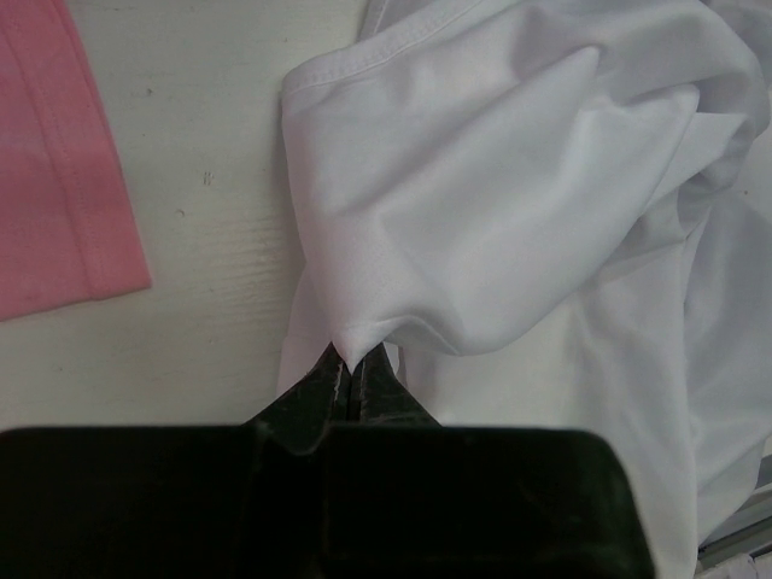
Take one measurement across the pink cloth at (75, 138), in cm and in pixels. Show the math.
Actual size ≈ 11.8 cm
Endpoints: (75, 28), (75, 302)
Size in the image = 302 − 28 = 274 px
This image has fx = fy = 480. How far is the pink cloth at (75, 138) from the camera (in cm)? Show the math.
Depth = focal length × actual size / size in the image = 480 × 11.8 / 274 = 20.7 cm
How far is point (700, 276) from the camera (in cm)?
25.7
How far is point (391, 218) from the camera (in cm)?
14.0
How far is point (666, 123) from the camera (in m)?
0.194
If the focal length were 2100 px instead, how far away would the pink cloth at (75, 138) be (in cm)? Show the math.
Depth = focal length × actual size / size in the image = 2100 × 11.8 / 274 = 90.4 cm
